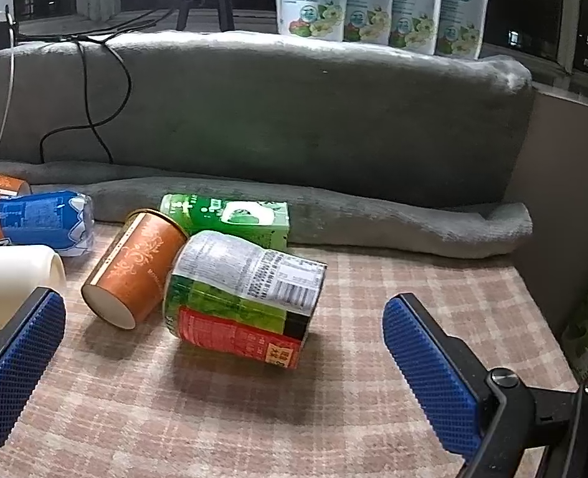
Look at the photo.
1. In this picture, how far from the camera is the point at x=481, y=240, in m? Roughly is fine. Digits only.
0.38
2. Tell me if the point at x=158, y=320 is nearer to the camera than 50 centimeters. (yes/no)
Yes
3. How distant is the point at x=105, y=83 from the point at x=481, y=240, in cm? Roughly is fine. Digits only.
44
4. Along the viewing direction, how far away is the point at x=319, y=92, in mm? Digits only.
365
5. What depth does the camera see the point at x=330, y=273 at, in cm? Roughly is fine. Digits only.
37
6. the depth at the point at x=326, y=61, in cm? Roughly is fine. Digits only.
35
